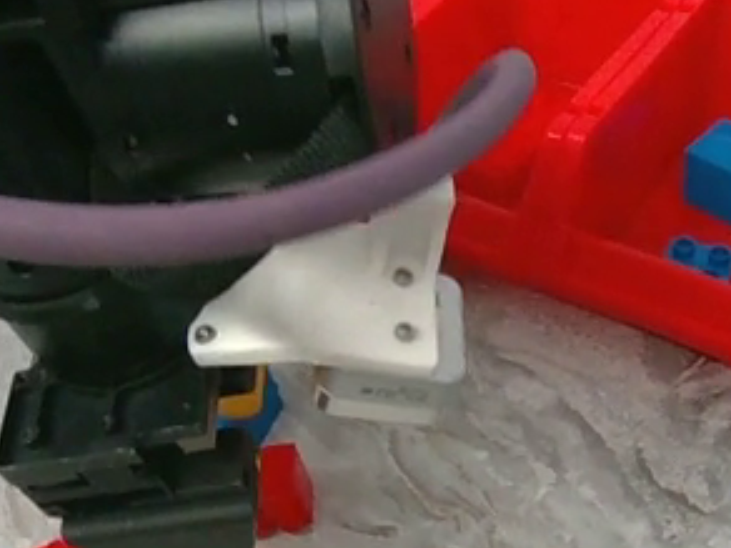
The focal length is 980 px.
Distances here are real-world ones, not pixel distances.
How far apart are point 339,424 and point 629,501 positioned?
13.1 centimetres

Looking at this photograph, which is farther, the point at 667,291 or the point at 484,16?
the point at 484,16

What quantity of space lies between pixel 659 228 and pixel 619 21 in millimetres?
120

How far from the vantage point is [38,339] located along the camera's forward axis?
10.19 inches

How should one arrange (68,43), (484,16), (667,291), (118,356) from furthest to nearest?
(484,16), (667,291), (118,356), (68,43)

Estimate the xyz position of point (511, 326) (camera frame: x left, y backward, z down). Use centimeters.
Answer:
(-6.8, -44.9, 2.5)

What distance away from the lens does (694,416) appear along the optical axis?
39.3cm

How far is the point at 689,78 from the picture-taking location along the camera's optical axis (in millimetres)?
479

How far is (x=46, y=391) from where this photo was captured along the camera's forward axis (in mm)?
279

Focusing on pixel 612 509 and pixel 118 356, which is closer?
pixel 118 356

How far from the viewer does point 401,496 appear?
395mm

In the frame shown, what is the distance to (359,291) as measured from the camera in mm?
240

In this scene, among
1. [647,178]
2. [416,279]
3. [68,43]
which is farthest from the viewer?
[647,178]

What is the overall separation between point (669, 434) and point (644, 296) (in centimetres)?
5.8

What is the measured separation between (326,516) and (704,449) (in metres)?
0.16

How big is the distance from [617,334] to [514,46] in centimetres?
21.0

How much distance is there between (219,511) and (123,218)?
154mm

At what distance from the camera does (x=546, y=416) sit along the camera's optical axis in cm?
40.9

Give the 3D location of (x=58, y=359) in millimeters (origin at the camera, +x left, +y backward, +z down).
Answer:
(81, -265, 23)

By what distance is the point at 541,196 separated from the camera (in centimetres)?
42.1

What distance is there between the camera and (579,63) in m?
0.55

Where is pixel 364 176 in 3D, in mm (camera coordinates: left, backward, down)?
(0, -164, -16)

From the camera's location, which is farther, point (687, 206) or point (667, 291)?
point (687, 206)
